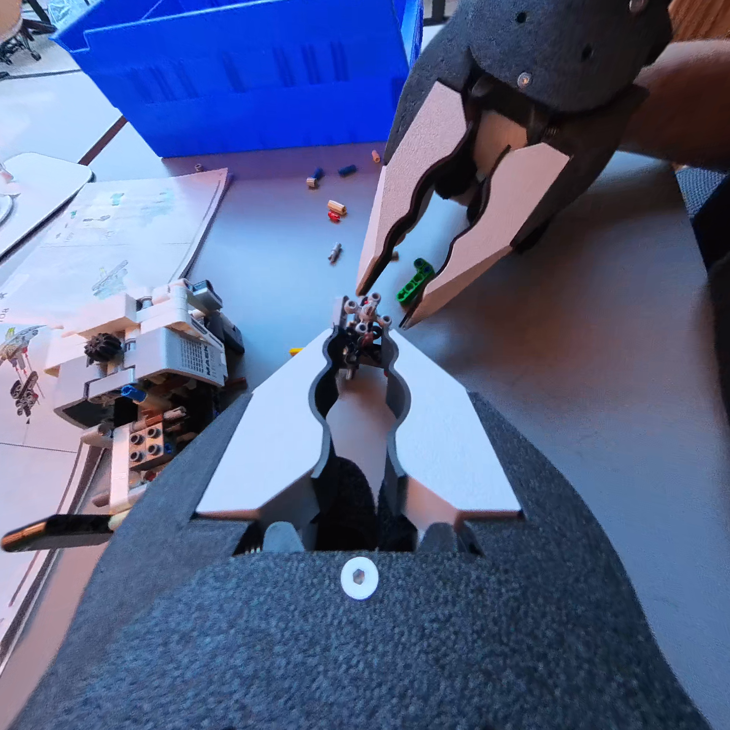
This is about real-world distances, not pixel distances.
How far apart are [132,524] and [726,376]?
25.7cm

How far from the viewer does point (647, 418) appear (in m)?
0.158

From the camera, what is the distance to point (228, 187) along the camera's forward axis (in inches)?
11.89

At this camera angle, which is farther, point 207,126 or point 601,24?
point 207,126

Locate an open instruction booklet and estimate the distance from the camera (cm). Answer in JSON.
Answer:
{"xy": [118, 237], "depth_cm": 28.8}

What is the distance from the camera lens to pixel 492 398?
0.174 m

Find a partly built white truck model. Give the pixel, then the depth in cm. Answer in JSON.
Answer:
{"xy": [158, 355], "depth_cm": 14.0}

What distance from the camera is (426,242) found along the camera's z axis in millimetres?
233

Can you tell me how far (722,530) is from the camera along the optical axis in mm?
134

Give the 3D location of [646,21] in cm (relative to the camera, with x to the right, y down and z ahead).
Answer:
(10.6, -13.0, 11.6)

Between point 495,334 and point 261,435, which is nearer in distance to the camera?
point 261,435

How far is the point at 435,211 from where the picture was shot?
0.807ft

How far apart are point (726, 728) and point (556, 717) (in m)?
0.155

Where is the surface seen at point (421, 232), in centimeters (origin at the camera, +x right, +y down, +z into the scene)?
(4.4, -10.3, 23.8)

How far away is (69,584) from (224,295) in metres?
0.193

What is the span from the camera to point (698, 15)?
427 millimetres

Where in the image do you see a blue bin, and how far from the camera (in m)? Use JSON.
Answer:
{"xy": [245, 71], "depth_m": 0.255}

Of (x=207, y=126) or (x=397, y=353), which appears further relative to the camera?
(x=207, y=126)

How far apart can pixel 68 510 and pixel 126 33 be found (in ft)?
1.143

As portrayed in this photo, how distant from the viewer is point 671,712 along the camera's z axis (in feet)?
0.132
